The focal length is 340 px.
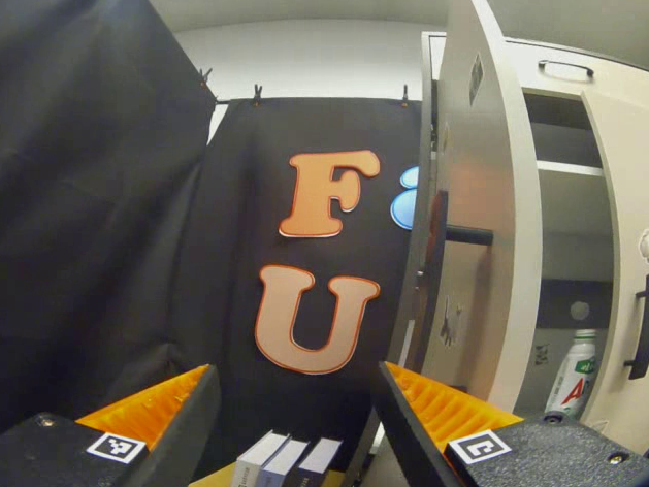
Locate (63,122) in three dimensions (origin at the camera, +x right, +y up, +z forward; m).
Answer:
(-0.509, 0.254, 0.451)

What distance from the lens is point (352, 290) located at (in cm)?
88.6

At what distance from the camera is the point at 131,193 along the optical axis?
0.706 meters

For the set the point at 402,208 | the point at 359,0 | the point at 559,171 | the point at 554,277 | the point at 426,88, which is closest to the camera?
the point at 559,171

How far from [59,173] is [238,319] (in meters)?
0.663

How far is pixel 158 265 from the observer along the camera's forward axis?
2.727ft

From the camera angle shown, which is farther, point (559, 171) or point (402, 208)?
point (402, 208)

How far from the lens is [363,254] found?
3.005 ft

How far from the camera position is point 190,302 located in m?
0.905

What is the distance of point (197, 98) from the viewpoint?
100.9cm

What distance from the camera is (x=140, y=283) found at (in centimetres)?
77.4

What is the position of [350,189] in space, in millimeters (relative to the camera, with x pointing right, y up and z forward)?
(80, 185, 986)

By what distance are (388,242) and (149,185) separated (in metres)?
0.682

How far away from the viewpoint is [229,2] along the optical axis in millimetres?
1803

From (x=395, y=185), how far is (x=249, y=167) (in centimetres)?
50.1

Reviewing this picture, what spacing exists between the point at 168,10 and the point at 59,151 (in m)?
2.544

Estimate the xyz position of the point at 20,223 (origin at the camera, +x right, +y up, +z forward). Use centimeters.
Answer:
(-53.4, 2.0, 39.6)

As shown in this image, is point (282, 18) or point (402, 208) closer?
point (402, 208)

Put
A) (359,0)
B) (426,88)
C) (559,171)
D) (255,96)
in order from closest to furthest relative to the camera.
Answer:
(559,171), (426,88), (255,96), (359,0)

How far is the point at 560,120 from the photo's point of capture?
1.558 ft

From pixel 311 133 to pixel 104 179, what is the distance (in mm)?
719

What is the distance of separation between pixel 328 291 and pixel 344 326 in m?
0.118

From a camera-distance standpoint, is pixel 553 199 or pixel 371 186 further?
pixel 371 186
